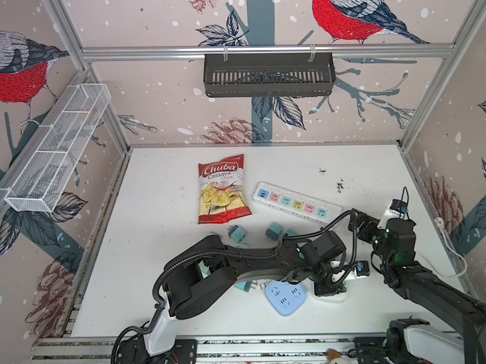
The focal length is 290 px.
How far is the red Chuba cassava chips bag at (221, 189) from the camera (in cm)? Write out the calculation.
Edge pixels: (198, 193), (244, 185)
True size ≈ 16.6 cm
Size in the image = √((244 − 198)² + (193 − 185)²) = 47 px
Distance from the camera = focal length × true size ÷ size in the image = 290 × 16.6 ÷ 47 = 102.4 cm
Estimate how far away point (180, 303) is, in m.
0.478
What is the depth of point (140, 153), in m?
1.226
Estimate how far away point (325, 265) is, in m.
0.730
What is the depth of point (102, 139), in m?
1.108
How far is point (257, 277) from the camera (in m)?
0.559
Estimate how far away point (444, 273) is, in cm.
87.0
